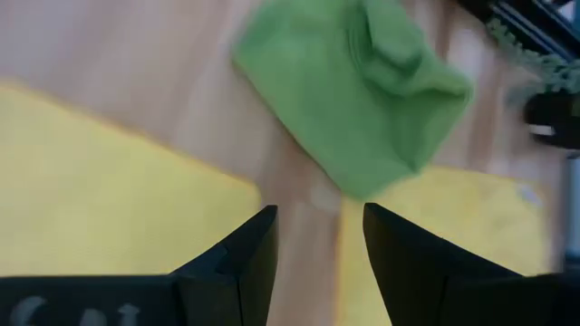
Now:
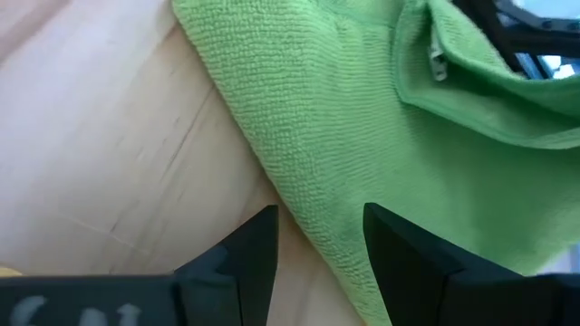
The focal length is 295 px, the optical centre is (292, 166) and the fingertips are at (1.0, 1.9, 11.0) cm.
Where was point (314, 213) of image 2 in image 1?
[309, 139]
